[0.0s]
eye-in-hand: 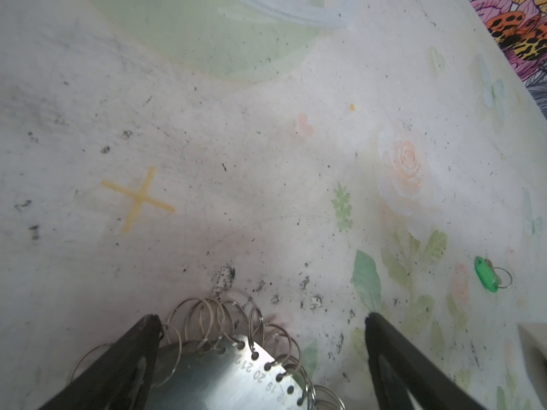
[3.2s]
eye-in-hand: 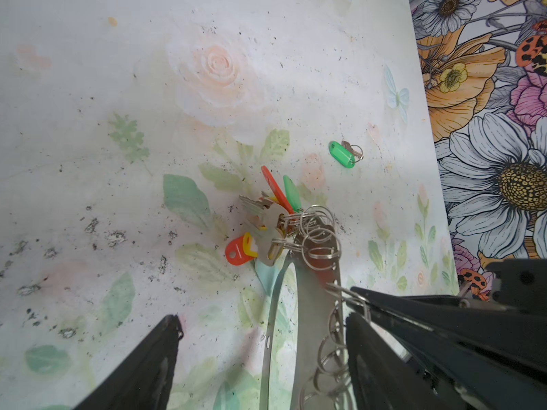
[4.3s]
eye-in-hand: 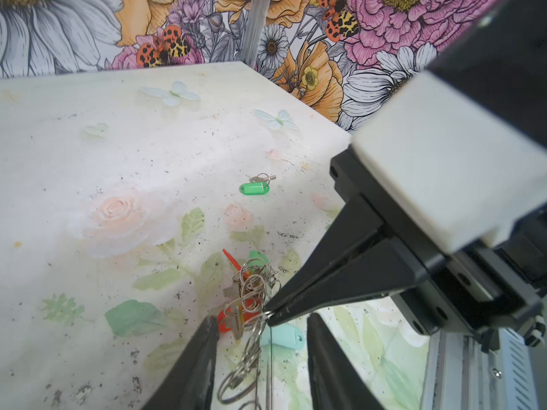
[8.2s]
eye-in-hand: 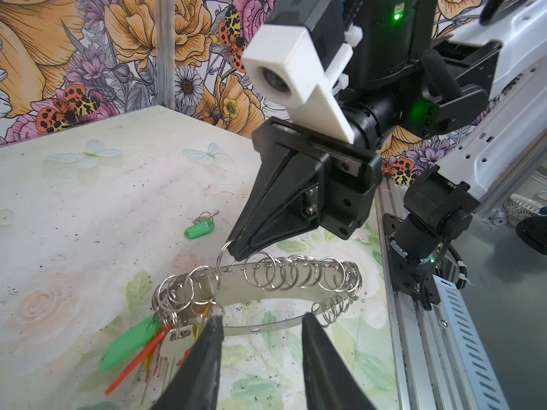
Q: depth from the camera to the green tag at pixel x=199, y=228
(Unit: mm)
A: 364
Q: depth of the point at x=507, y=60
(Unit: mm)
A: 221
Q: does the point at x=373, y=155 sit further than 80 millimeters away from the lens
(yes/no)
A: Yes
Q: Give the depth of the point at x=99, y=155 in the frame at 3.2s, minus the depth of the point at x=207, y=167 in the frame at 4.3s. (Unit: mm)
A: -222
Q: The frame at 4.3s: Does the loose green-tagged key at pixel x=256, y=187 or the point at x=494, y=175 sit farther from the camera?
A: loose green-tagged key at pixel x=256, y=187
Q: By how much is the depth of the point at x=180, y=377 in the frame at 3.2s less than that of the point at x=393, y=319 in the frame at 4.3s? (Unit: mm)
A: 135
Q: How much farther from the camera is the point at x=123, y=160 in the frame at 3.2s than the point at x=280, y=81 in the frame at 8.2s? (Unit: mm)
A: 41
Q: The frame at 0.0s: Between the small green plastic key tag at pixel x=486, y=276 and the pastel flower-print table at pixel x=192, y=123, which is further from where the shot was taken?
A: small green plastic key tag
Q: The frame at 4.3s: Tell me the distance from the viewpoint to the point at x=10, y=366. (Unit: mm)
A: 168
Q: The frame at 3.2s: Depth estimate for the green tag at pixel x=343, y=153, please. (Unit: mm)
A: 321
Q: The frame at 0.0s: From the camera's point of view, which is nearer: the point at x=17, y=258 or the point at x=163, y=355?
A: point at x=17, y=258
